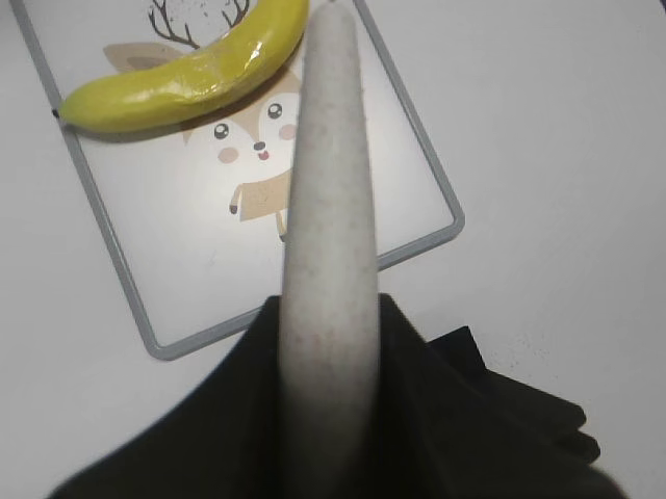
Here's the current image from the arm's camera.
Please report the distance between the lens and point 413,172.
0.353m.

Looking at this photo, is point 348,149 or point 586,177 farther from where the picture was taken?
Point 586,177.

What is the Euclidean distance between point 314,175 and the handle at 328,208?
0.008m.

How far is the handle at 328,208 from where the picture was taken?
0.090m.

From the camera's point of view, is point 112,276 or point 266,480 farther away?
Point 112,276.

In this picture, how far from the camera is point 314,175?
0.094m.

